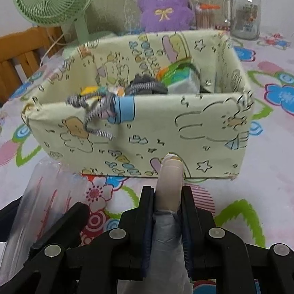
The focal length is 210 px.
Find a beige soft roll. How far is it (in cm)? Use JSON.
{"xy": [171, 176], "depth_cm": 11.3}
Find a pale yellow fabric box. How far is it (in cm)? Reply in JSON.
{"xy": [201, 125], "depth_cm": 14.7}
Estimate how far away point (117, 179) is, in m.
0.21
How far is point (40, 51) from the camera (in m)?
0.65
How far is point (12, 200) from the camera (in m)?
0.20
